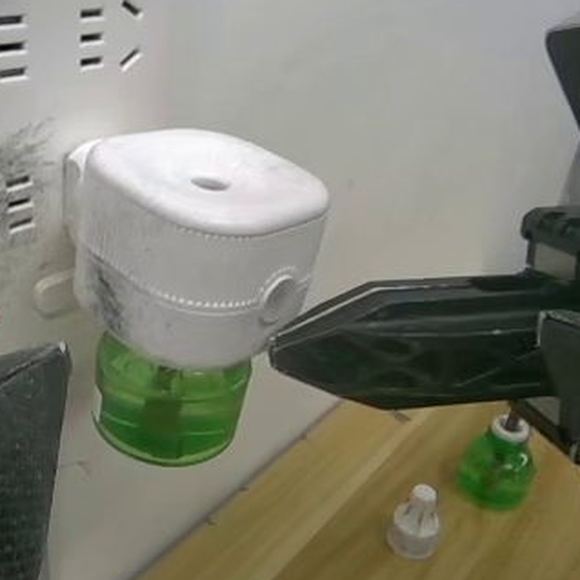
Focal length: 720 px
Operator: the small white cap how wide
(in cm)
Robot: 2.7
Operator: The small white cap — depth (cm)?
Robot: 40.9
